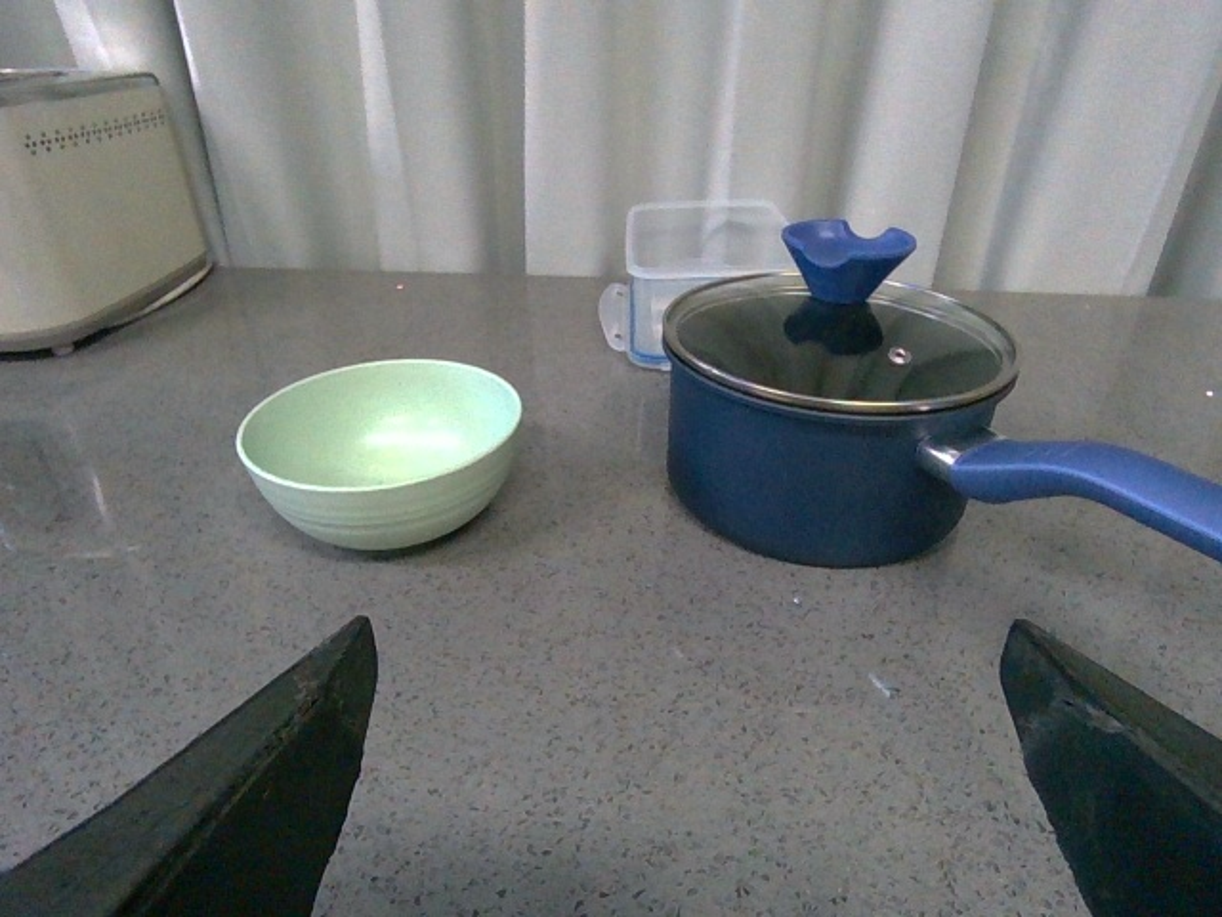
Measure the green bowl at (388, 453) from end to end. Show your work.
Real span ≈ 12.4 cm
Endpoints: (239, 454), (514, 454)
Span in the image = 514 - 239 = 275 px
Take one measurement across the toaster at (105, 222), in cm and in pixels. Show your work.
Real span ≈ 20.2 cm
Endpoints: (105, 73), (105, 327)
Span in the image = 327 - 73 = 254 px
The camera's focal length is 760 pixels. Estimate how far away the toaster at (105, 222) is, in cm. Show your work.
Distance = focal length × real span / span in the image = 760 × 20.2 / 254 = 60.4 cm
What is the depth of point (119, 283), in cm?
61.6
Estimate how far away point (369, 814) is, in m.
0.246
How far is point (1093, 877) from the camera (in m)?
0.084
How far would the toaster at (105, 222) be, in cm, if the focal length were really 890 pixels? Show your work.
Distance = focal length × real span / span in the image = 890 × 20.2 / 254 = 70.8 cm
